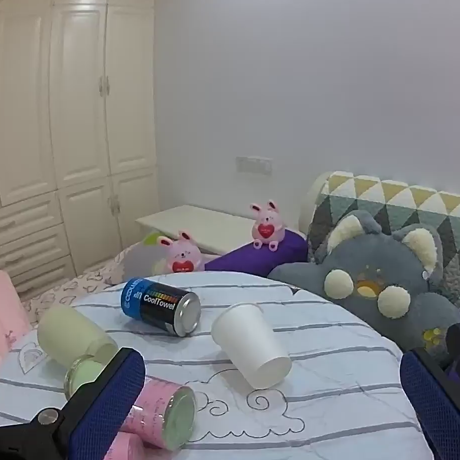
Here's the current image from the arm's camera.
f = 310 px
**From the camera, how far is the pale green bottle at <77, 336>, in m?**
0.312 meters

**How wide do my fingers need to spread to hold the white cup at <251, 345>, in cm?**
5.9 centimeters

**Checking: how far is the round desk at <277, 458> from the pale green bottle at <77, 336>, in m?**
0.265 meters

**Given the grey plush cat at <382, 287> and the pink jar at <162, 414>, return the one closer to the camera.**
The pink jar

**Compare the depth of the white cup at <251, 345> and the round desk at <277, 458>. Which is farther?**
The white cup

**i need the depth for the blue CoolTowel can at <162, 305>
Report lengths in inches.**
15.7 inches

